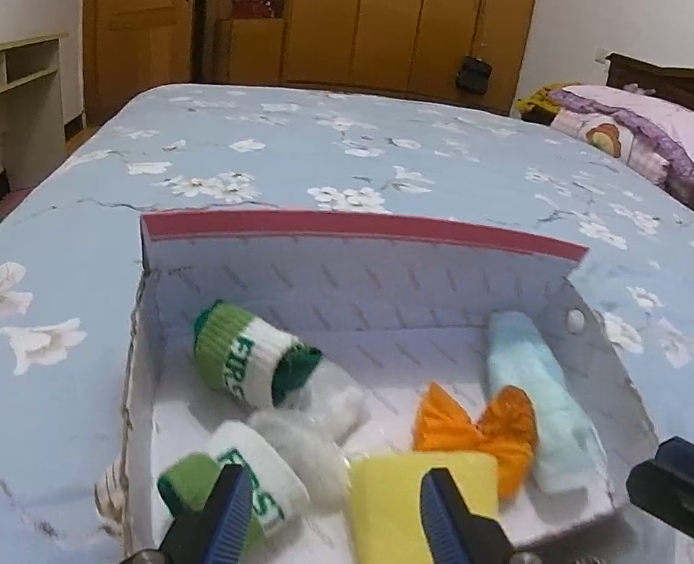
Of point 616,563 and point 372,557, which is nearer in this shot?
point 372,557

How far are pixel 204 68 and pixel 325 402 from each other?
126.68 inches

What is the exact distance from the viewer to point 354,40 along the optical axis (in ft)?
8.26

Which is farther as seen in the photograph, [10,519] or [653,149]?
[653,149]

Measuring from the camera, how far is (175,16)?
8.088ft

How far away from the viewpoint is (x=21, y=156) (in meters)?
1.65

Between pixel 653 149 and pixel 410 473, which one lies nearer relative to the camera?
pixel 410 473

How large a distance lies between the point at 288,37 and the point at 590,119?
6.135 ft

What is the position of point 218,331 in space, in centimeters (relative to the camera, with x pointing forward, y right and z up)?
(20.8, -6.2, -2.3)

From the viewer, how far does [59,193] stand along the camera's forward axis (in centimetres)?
46.2

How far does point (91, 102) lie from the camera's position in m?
2.76

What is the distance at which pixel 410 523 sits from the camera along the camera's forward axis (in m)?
0.16

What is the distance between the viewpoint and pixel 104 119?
2.84 m

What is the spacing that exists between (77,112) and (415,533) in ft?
11.56

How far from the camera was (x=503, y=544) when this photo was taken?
7.6 centimetres

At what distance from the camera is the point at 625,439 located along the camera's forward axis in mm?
226

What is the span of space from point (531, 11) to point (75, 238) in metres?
3.24

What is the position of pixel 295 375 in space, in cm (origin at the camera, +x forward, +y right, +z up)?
(20.8, -2.5, -4.4)

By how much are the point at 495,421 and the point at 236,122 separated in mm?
732

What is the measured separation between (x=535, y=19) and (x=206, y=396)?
10.799 ft

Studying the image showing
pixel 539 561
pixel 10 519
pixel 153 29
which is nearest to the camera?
pixel 539 561

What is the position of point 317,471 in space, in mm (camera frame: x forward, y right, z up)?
(184, -13, -84)

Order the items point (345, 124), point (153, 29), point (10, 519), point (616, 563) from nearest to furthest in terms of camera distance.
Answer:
point (10, 519)
point (616, 563)
point (345, 124)
point (153, 29)
